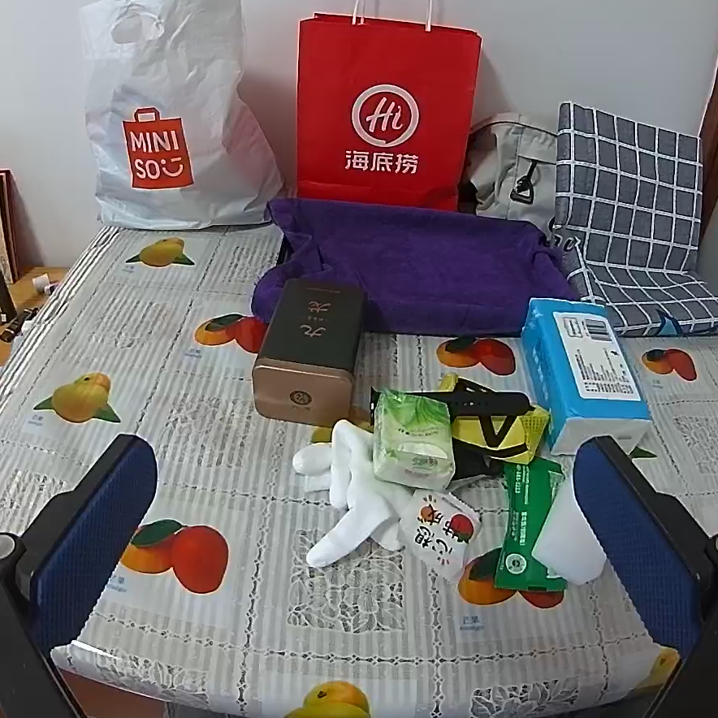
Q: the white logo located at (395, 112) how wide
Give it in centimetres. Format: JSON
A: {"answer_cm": 8.6}
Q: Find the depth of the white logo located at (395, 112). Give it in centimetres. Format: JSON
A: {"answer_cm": 60.4}
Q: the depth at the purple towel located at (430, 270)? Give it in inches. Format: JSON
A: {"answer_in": 23.8}
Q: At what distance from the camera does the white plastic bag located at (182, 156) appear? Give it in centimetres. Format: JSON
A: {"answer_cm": 54.0}
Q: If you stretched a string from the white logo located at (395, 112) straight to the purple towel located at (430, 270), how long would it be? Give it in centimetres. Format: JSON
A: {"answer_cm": 20.6}
